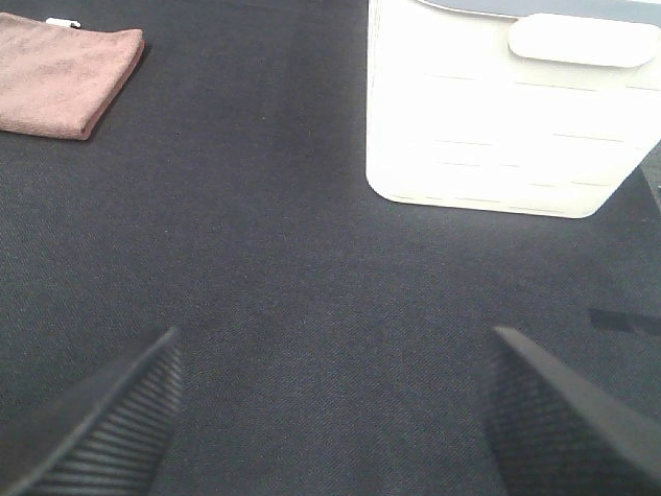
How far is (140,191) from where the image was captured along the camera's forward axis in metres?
0.446

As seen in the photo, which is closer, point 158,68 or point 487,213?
point 487,213

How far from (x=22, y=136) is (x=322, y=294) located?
0.314m

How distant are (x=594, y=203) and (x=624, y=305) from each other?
85 mm

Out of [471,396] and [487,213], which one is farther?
[487,213]

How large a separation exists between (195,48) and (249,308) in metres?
0.339

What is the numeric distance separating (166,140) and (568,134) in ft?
1.123

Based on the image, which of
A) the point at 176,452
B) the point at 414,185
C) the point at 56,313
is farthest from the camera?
the point at 414,185

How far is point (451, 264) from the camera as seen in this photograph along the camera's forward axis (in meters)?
0.423

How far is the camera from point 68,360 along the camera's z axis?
35.2 cm

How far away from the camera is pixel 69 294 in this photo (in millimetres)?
381

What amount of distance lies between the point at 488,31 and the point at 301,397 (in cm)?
25.6

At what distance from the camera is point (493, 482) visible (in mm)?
326

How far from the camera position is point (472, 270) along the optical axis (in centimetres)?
42.0

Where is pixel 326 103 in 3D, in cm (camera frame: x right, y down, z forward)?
(-0.4, -15.0, 53.8)

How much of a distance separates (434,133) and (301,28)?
0.319 meters

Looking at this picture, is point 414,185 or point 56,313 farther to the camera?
point 414,185

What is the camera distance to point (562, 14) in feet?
0.969

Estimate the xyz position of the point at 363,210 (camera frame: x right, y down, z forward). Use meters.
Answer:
(0.029, -0.033, 0.453)

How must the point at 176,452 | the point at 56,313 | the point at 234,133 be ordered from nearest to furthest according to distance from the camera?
the point at 176,452, the point at 56,313, the point at 234,133

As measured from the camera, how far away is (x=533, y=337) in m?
0.385

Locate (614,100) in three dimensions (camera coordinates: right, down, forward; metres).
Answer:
(0.184, -0.096, 0.339)

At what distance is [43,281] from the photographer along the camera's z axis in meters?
0.386
